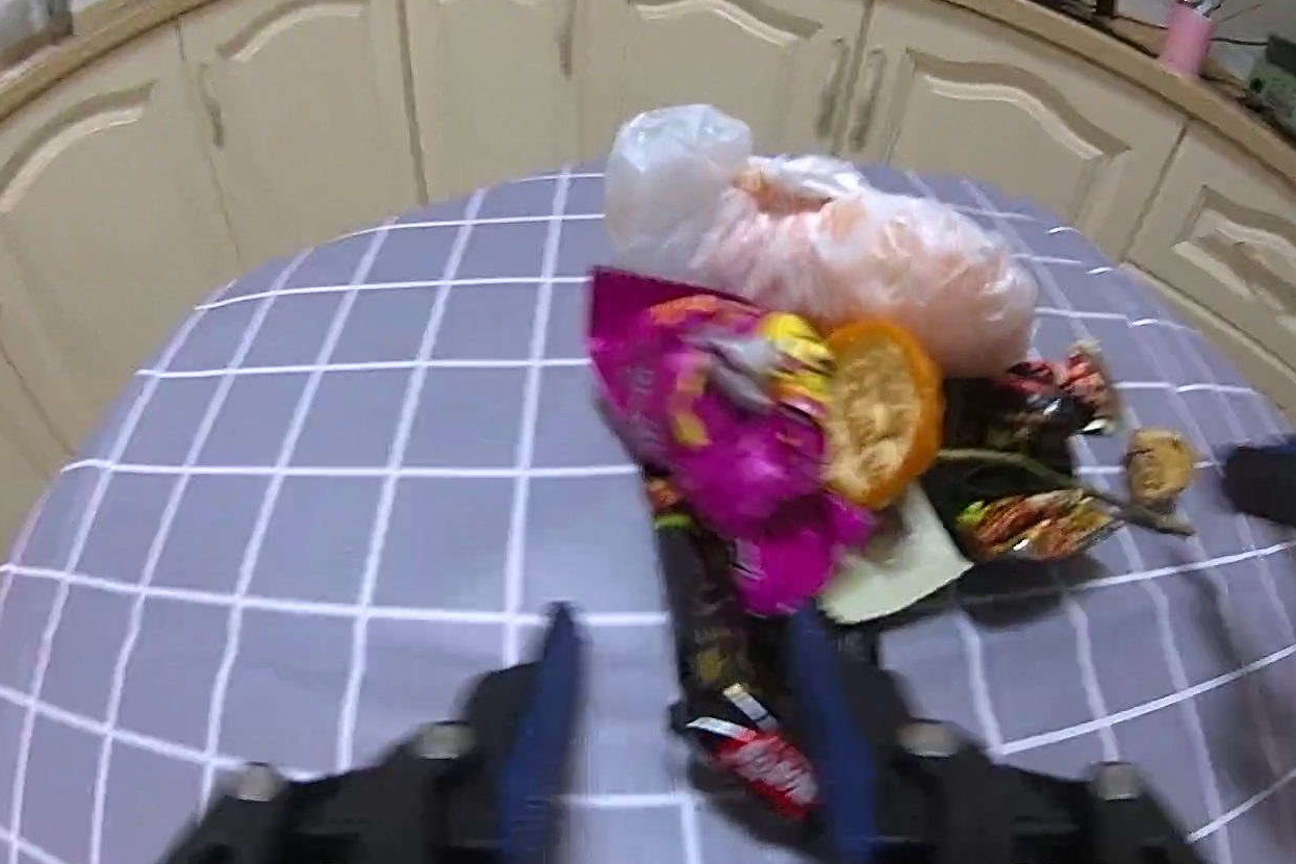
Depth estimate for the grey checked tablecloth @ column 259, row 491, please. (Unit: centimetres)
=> 14.2 cm
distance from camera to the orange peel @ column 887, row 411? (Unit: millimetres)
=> 122 mm
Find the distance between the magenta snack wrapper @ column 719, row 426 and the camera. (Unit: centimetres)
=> 12.7 cm
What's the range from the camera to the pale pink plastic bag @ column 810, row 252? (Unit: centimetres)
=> 13.9 cm
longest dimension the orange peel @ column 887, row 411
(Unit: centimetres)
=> 3.9 cm
